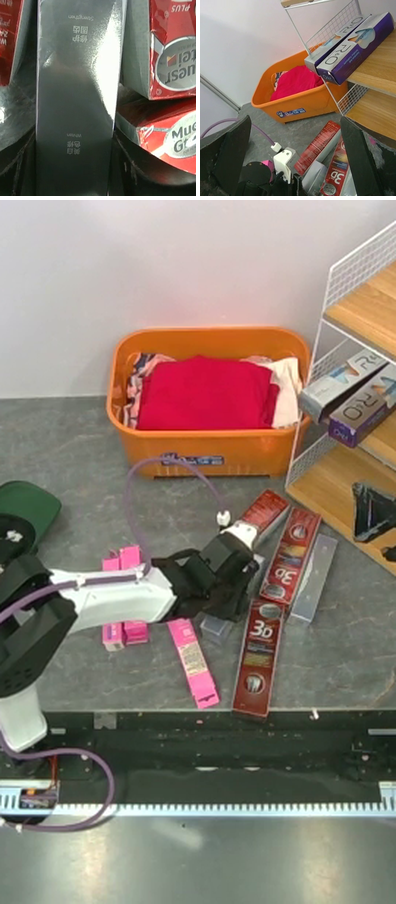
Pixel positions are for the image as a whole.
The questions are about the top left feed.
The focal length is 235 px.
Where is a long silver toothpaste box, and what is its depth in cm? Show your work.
Position in the image: (76, 62)
Edges: (36, 97), (116, 98)
Apparent size = √((116 - 36)² + (98 - 97)²) = 80 px
Physical size ≈ 3.6 cm
Depth = focal length × physical size / apparent size = 235 × 3.6 / 80 = 10.6 cm
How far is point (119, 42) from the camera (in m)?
0.102
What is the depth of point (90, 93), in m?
0.105
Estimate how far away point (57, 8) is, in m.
0.096
